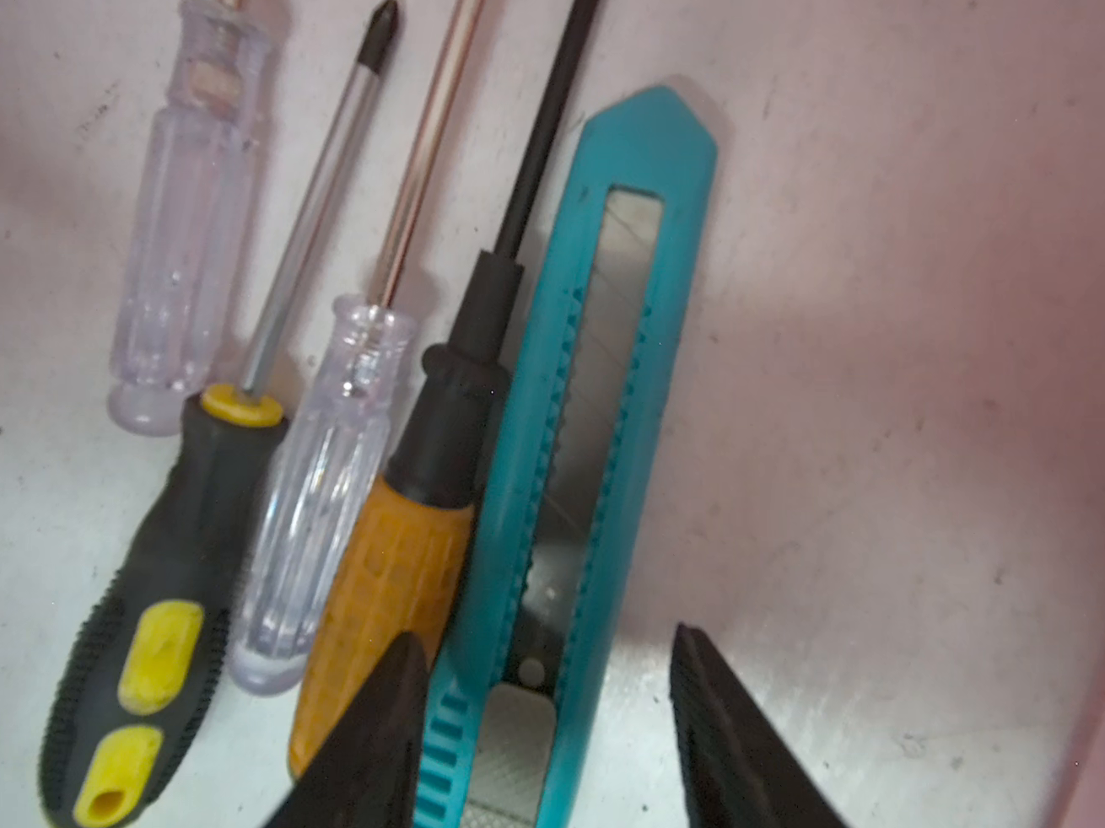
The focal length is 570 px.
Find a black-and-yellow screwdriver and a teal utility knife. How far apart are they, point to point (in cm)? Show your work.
Black-and-yellow screwdriver: at (146, 655), depth ≈ 10.2 cm
Teal utility knife: at (517, 676), depth ≈ 10.7 cm
Gap across the image ≈ 6.7 cm
Depth gap = 10.7 − 10.2 = 0.5 cm
Straight-line distance = √(gap across the image² + depth gap²) = √(6.7² + 0.5²) = 6.7 cm
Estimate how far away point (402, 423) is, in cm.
11.3
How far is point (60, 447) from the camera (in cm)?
12.3
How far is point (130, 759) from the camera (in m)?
0.103
